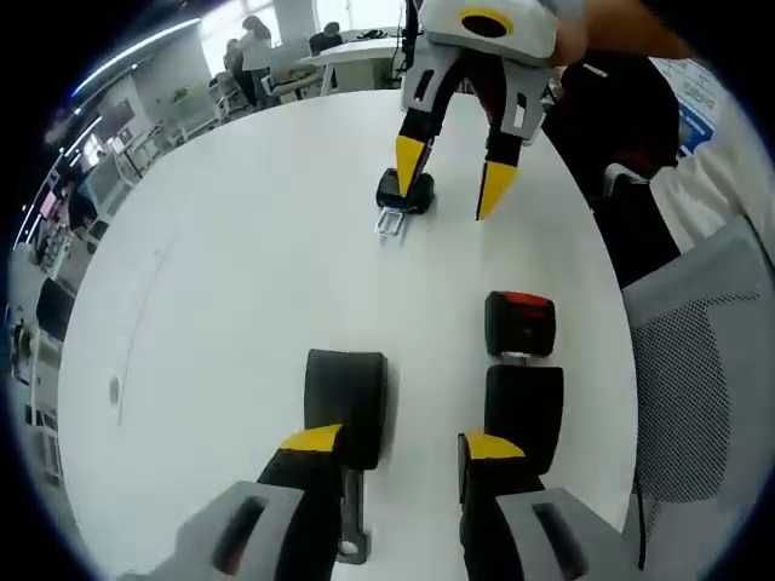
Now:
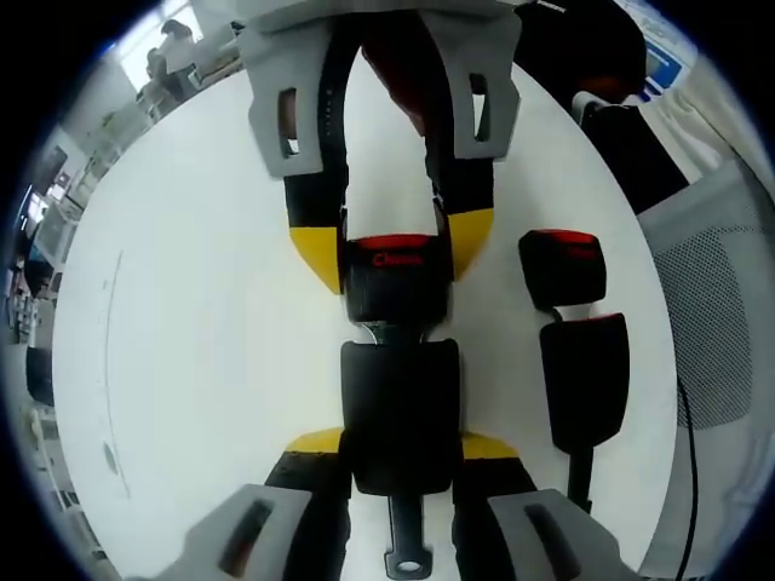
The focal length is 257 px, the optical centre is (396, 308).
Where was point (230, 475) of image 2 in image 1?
[220, 426]
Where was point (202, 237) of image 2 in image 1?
[251, 245]
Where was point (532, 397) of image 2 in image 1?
[471, 425]
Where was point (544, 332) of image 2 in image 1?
[490, 373]
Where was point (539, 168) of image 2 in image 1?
[530, 241]
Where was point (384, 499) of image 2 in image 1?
hidden
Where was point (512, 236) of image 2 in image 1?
[486, 295]
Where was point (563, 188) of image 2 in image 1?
[548, 260]
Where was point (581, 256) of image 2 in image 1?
[533, 316]
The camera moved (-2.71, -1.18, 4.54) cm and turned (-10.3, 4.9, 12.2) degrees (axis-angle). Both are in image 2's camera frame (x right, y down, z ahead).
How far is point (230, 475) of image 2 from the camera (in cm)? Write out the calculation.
Same point in image 1: (220, 426)
Lens distortion: too large to triangulate
Depth by eye ≈ 11.3 cm
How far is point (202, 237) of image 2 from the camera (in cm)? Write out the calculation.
Same point in image 1: (251, 245)
Lens distortion: too large to triangulate
Depth by eye ≈ 15.4 cm
